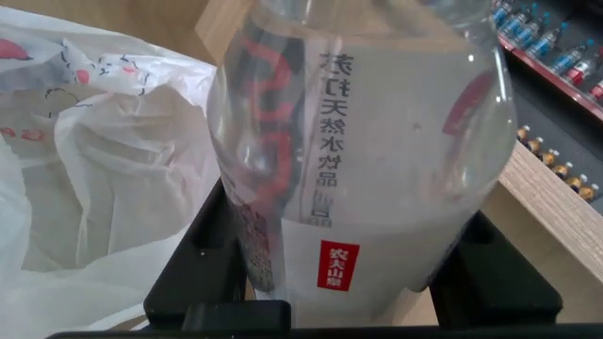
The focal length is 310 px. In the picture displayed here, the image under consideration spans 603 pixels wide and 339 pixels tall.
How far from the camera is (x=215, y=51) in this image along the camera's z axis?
0.562 metres

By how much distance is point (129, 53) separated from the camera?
26.3 cm

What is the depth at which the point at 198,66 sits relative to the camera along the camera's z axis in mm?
274
